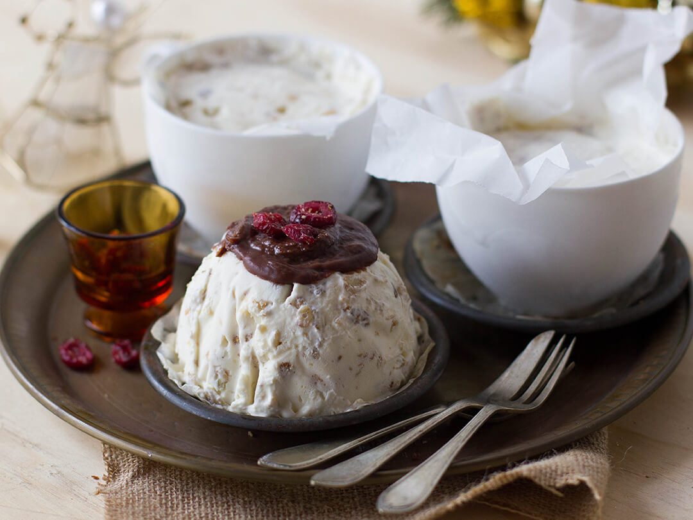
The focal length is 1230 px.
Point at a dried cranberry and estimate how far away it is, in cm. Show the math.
Location: (314, 214)
Opposite edges: (291, 214), (336, 214)
Apparent size = 336 - 291 = 45 px
Actual size ≈ 1.7 cm
Depth = focal length * actual size / apparent size = 1230 * 1.7 / 45 = 46.5 cm
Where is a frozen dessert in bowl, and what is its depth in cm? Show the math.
Location: (295, 318)
Opposite edges: (164, 340), (412, 309)
Apparent size = sqrt((412 - 164)^2 + (340 - 309)^2) = 250 px
Actual size ≈ 9.2 cm
Depth = focal length * actual size / apparent size = 1230 * 9.2 / 250 = 45.3 cm
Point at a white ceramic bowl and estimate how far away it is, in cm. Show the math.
Location: (565, 235)
Opposite edges: (464, 259), (674, 210)
Apparent size = sqrt((674 - 464)^2 + (259 - 210)^2) = 216 px
Actual size ≈ 8.9 cm
Depth = focal length * actual size / apparent size = 1230 * 8.9 / 216 = 50.7 cm
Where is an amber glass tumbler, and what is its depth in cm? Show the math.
Location: (121, 252)
Opposite edges: (120, 180), (124, 337)
Apparent size = sqrt((124 - 120)^2 + (337 - 180)^2) = 157 px
Actual size ≈ 6.7 cm
Depth = focal length * actual size / apparent size = 1230 * 6.7 / 157 = 52.5 cm
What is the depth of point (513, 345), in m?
0.52
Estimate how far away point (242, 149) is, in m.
0.54
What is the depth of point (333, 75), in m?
0.61
